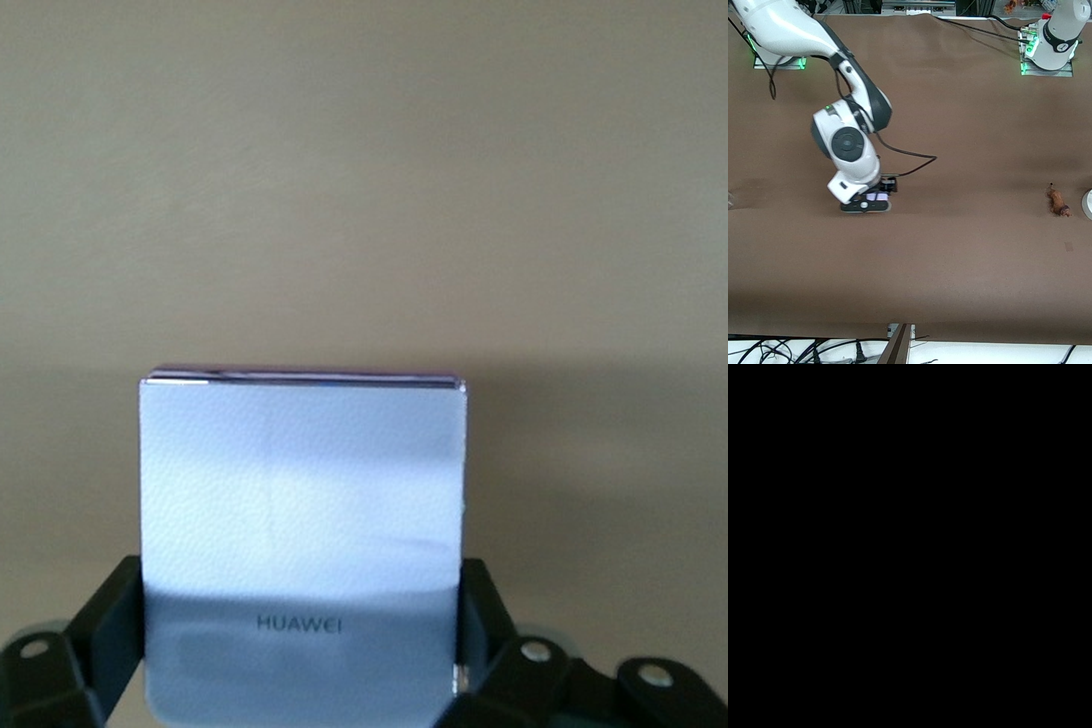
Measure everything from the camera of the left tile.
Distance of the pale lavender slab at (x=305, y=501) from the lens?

about 13.1 cm

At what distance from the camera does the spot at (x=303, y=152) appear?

about 25.0 cm

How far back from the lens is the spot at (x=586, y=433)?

about 26.6 cm

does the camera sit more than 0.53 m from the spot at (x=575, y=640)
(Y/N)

N

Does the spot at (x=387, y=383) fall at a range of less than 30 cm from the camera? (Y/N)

Y

